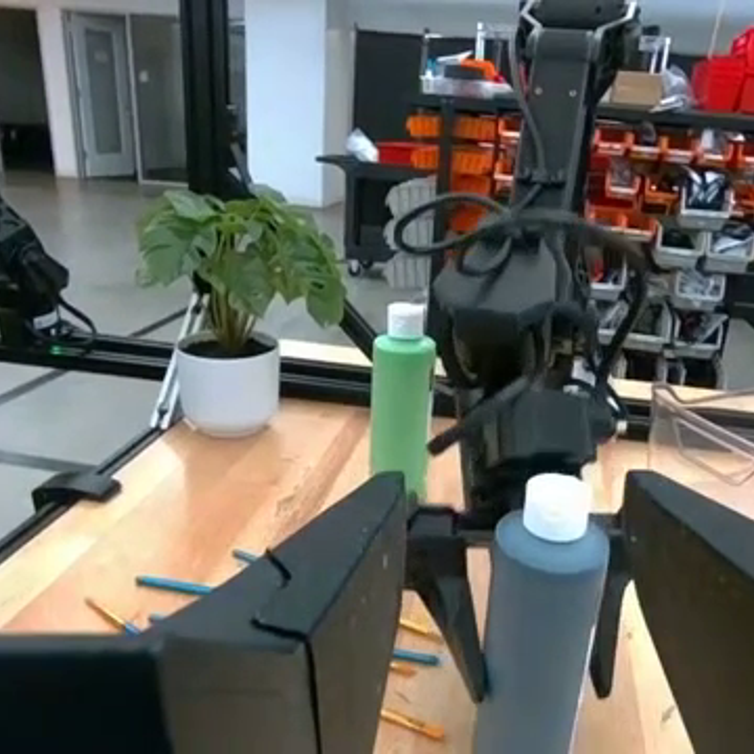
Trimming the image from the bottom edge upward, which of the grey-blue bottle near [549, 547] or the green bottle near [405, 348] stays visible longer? The green bottle
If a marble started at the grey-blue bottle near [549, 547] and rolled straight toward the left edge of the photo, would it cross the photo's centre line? Yes
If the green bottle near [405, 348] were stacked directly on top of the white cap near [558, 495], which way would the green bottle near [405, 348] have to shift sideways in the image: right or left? Right
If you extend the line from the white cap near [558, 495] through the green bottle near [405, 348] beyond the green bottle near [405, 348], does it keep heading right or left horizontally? Left
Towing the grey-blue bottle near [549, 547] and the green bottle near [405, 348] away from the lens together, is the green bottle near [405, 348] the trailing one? No
